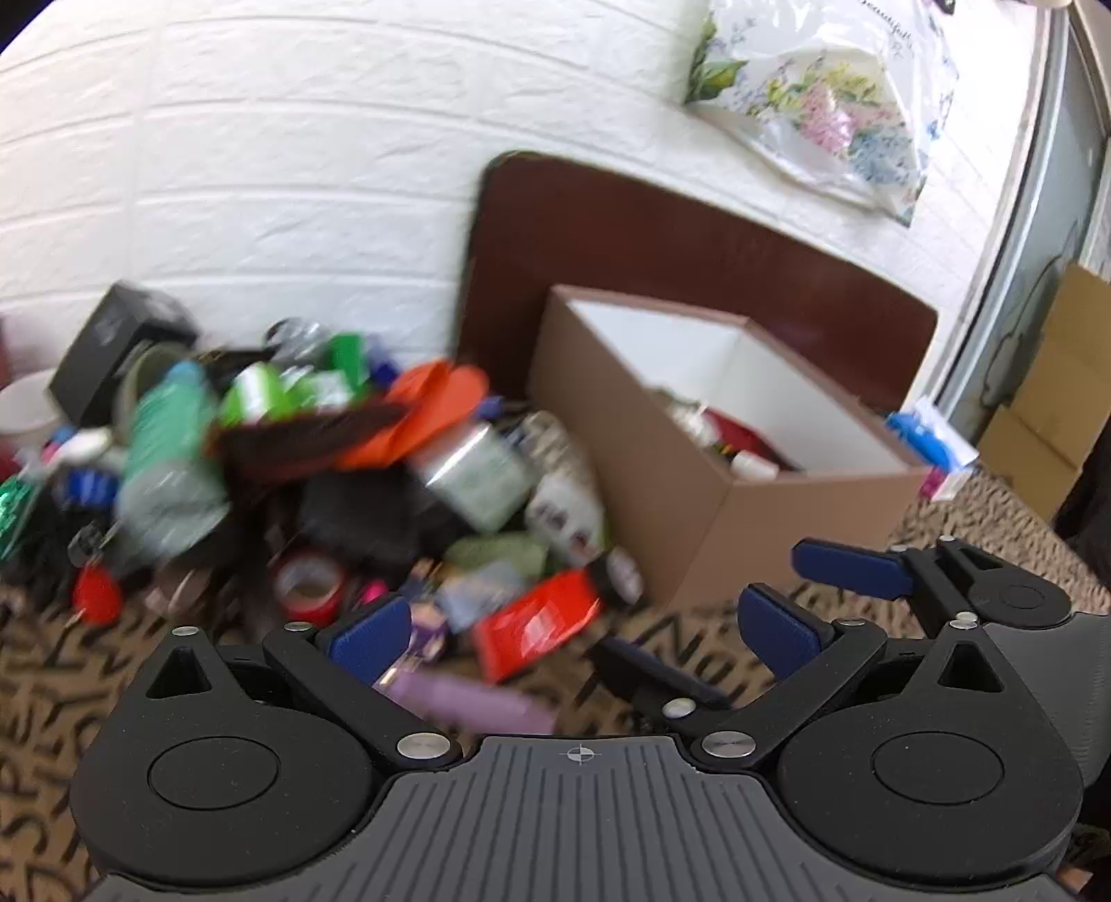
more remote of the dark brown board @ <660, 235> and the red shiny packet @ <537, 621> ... dark brown board
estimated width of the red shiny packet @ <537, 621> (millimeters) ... 38
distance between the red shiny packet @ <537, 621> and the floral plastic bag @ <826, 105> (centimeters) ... 61
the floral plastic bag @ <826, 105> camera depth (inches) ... 17
